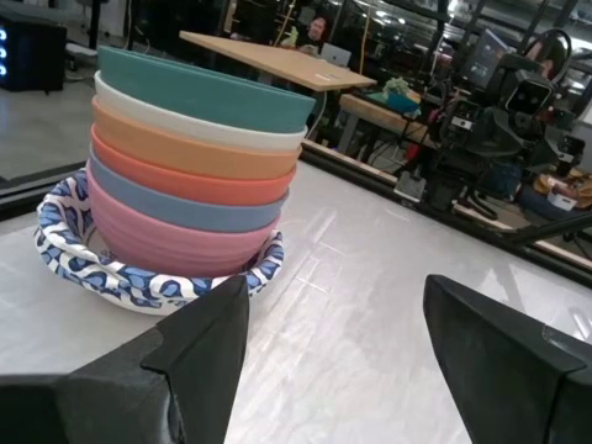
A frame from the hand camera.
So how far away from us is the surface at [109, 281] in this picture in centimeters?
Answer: 22.7 cm.
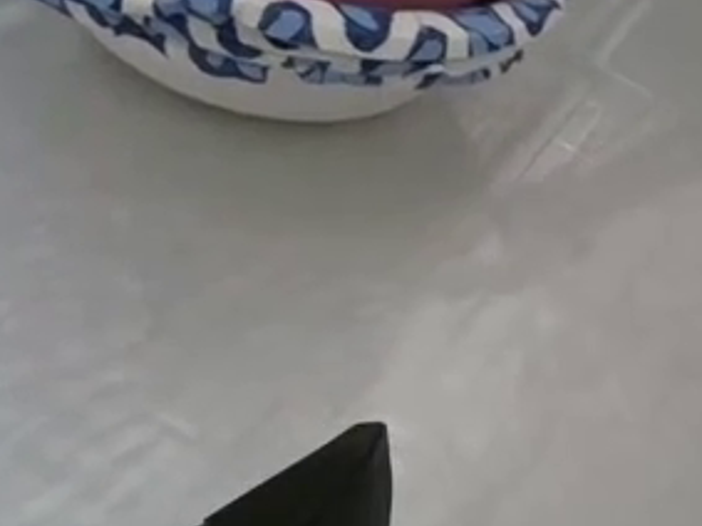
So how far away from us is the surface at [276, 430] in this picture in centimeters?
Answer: 19.5 cm.
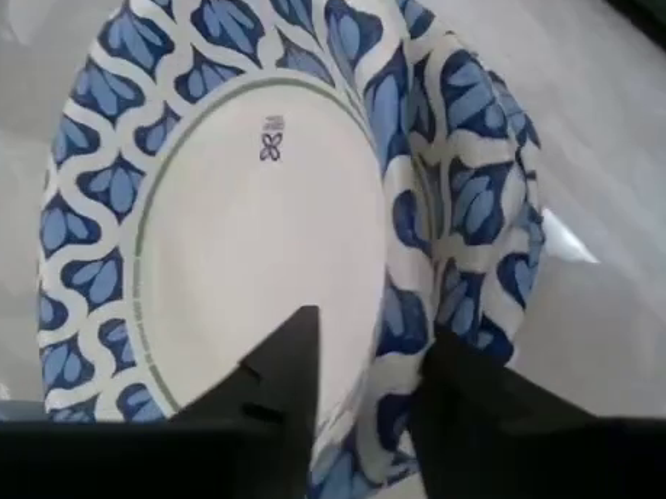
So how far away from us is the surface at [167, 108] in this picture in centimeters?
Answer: 20.3 cm.
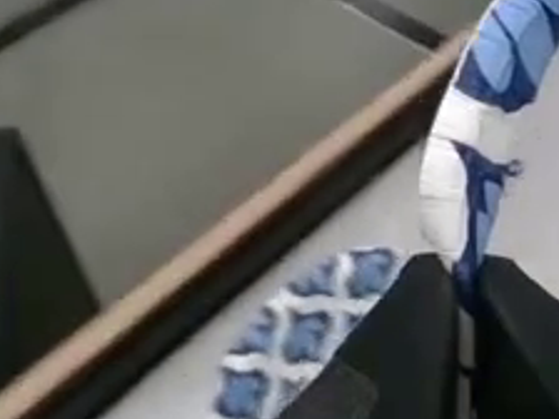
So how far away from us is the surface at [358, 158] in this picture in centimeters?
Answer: 48.1 cm.
